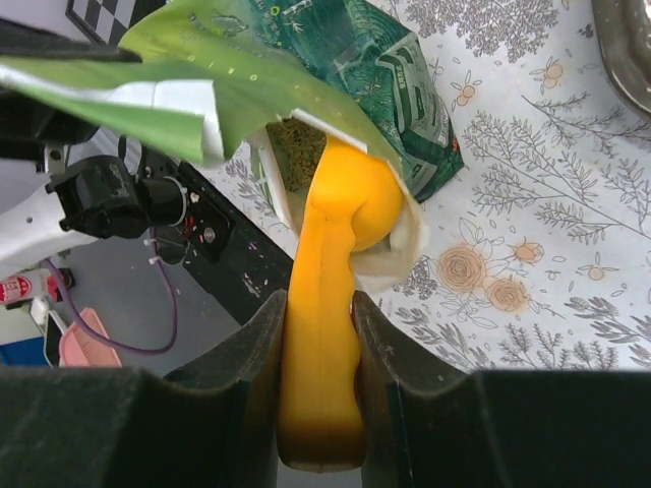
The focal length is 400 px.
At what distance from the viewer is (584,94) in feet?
0.913

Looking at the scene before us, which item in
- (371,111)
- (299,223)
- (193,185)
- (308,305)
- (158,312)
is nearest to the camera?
(308,305)

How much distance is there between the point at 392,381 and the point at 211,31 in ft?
0.819

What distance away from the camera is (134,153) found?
57.9 cm

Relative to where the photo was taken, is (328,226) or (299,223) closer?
(328,226)

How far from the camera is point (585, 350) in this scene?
29.8 cm

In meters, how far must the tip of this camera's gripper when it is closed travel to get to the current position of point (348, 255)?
0.020

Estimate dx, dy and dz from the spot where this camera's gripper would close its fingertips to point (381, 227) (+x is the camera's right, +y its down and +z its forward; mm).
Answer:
(28, -29, 43)

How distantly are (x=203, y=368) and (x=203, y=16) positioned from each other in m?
0.240

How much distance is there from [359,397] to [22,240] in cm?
45.0

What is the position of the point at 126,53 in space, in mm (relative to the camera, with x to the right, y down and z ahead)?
(-88, -86, 174)

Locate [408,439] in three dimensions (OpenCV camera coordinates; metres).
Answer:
(0.011, 0.027, 0.055)

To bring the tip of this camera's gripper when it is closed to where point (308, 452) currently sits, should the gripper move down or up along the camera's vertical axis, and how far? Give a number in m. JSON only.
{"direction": "down", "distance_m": 0.030}

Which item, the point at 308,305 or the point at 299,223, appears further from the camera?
the point at 299,223

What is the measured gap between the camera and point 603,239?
28.3 cm

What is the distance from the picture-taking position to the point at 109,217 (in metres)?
0.424

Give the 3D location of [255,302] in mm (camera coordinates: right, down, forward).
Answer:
(-85, 66, 487)

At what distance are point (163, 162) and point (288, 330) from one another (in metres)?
0.498

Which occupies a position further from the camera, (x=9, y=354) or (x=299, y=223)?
(x=9, y=354)

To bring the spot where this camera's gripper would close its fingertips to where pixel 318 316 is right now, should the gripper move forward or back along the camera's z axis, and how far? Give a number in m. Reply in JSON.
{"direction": "back", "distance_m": 0.029}

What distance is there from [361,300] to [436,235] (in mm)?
237

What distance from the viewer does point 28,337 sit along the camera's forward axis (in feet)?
6.732

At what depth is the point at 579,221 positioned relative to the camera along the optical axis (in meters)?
0.290

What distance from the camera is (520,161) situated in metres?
0.306

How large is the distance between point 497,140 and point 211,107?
0.249 metres

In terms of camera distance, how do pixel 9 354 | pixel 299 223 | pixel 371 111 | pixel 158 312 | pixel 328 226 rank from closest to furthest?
pixel 328 226 < pixel 299 223 < pixel 371 111 < pixel 158 312 < pixel 9 354

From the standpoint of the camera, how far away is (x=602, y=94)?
27.3cm
